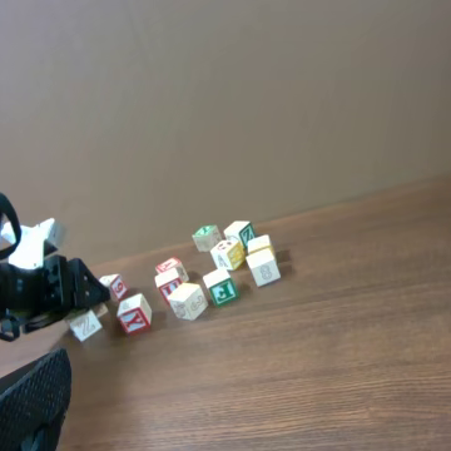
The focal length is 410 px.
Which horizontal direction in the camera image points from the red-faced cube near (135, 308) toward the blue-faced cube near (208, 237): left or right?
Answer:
right
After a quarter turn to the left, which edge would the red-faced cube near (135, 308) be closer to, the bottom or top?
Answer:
bottom
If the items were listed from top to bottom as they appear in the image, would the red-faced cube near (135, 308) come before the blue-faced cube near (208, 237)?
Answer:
no
